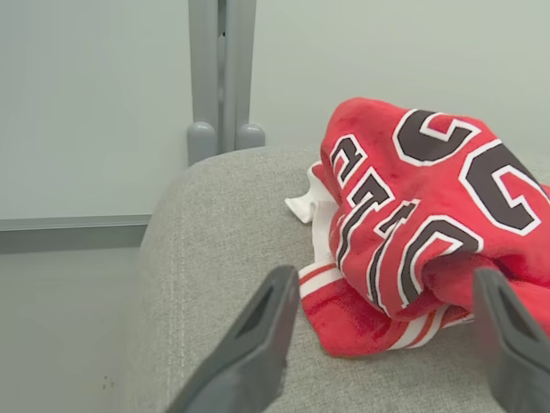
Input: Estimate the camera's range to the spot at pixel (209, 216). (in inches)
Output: Looks like 12.2 in.
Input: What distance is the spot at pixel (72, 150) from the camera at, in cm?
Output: 63.6 cm.
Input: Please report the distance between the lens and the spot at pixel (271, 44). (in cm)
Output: Its depth is about 59.0 cm.
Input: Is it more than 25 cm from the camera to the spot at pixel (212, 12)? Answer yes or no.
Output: yes
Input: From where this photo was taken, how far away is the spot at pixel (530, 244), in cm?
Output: Depth: 15.0 cm.
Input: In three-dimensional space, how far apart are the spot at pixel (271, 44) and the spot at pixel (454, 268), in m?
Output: Estimated: 0.502 m.
